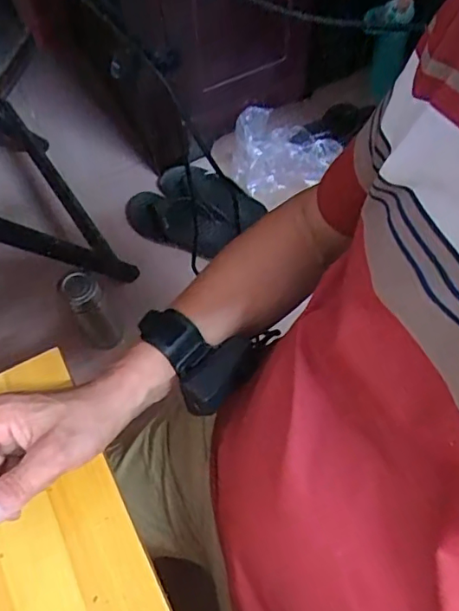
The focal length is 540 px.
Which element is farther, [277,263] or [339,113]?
[339,113]

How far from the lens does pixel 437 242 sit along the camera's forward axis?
10.66 inches

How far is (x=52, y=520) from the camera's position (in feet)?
1.36

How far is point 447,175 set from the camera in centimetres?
27.1

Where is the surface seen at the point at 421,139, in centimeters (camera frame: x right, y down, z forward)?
(10.1, -8.8, 28.6)

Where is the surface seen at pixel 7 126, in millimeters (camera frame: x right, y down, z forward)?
(-477, -384, 1166)

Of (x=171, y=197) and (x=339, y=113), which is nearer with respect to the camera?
(x=171, y=197)

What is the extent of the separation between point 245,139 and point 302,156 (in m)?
0.14

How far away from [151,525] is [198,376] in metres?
0.23

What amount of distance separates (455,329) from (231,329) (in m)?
0.23

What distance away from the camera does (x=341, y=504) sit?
12.01 inches

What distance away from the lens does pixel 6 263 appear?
113.0 cm

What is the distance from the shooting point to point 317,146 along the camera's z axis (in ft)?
4.09

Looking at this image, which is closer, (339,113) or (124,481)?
(124,481)

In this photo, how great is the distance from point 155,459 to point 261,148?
817 mm

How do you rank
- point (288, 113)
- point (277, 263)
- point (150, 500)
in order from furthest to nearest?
point (288, 113), point (150, 500), point (277, 263)

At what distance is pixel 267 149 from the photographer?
1.20 metres

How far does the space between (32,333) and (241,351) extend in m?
0.77

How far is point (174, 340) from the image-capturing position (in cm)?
43.4

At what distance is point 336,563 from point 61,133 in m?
1.18

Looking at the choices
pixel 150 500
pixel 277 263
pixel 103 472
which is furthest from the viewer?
pixel 150 500

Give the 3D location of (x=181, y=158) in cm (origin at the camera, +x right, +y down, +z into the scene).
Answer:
(-10.8, -32.9, 121.7)

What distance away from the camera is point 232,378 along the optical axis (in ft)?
1.39
